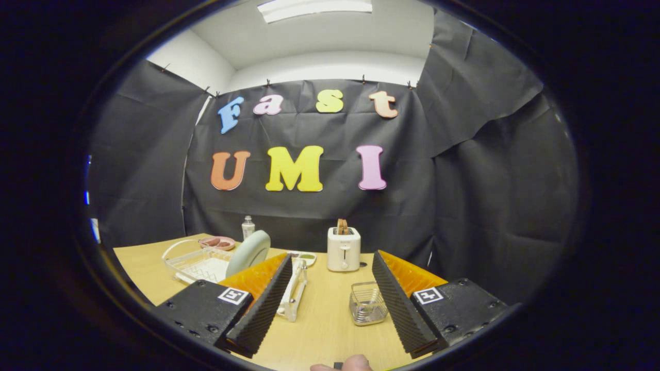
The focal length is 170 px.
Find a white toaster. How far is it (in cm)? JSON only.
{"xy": [344, 250], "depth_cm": 56.3}
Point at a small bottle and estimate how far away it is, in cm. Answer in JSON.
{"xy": [248, 226], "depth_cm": 66.5}
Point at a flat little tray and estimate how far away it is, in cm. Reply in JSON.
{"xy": [305, 256], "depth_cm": 70.1}
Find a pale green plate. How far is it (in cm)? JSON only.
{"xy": [249, 251], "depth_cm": 30.7}
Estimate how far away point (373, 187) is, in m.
0.96
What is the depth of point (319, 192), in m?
0.95
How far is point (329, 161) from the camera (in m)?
0.98
